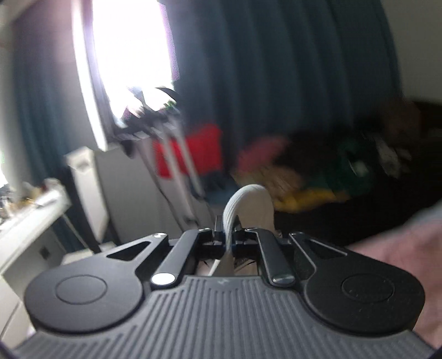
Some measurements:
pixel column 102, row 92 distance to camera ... 1.281 meters
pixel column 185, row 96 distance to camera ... 1.154 meters
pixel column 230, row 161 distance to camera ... 1.199 meters
